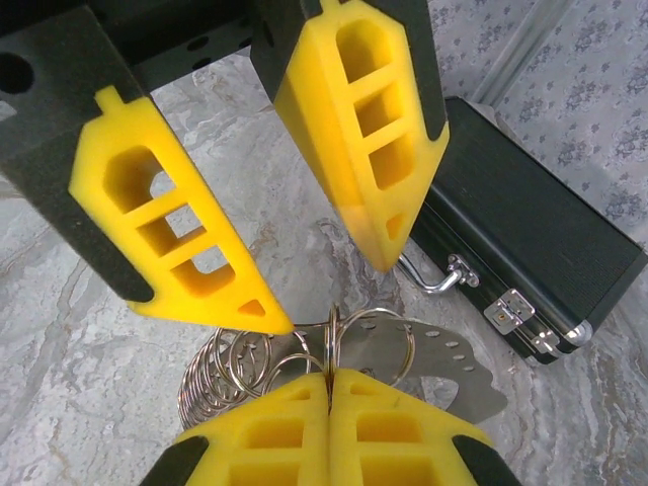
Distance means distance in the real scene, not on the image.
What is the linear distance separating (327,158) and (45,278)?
0.788ft

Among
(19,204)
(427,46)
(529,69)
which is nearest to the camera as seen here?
(427,46)

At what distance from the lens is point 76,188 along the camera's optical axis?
68 millimetres

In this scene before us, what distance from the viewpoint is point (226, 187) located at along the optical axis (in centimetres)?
35.9

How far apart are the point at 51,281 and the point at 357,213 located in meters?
0.241

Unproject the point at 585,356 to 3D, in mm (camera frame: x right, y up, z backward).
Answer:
(250, -109, -376)

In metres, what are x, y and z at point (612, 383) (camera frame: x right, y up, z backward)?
(0.267, -0.130, -0.365)

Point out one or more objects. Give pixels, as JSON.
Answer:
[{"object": "keyring", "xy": [248, 355]}]

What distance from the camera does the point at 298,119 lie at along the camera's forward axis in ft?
0.350

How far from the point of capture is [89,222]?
71 millimetres

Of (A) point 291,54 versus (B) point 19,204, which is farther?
(B) point 19,204

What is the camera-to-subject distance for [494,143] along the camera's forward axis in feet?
1.507

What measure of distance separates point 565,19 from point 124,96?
782 mm

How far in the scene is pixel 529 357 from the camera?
0.346 meters

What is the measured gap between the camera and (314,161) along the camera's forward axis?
0.365 ft

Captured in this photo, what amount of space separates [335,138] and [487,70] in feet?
2.486

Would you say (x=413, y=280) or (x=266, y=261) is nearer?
(x=266, y=261)

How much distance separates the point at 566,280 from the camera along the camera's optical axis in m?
0.331
